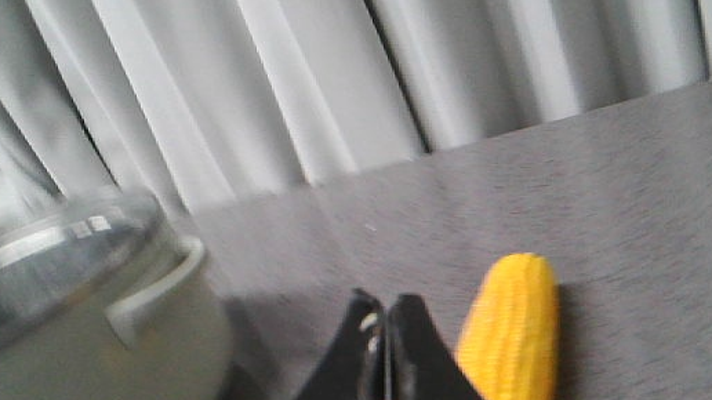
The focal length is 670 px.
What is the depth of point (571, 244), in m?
0.48
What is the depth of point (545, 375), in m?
0.33
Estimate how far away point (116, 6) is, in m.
0.76
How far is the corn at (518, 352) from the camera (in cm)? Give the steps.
Real size: about 5.0 cm
Edges: (458, 346), (556, 356)
Apparent size = sqrt((556 - 458)^2 + (356 - 346)^2) = 99 px
Depth = focal length * real size / apparent size = 670 * 5.0 / 99 = 33.8 cm
